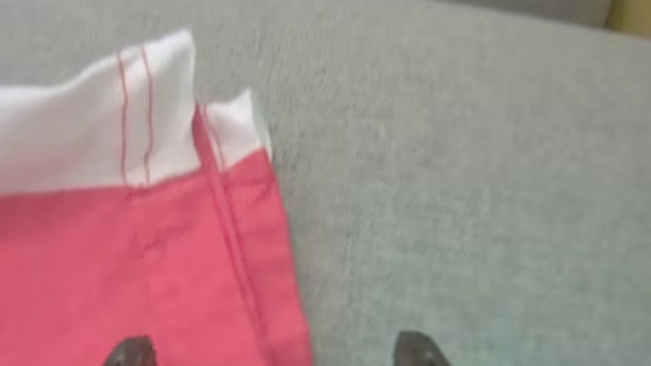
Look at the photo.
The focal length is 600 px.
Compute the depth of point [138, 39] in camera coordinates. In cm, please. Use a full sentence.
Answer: Point [138, 39] appears at a camera distance of 18.0 cm.
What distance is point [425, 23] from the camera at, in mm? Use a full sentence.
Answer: Point [425, 23] lies at roughly 207 mm from the camera.
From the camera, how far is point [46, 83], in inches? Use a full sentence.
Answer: Point [46, 83] is at a depth of 6.3 in.
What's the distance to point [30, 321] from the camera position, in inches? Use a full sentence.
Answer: Point [30, 321] lies at roughly 4.1 in from the camera.
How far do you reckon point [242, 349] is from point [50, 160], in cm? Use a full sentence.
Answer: The distance separating point [242, 349] and point [50, 160] is roughly 5.5 cm.
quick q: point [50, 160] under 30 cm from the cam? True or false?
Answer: true
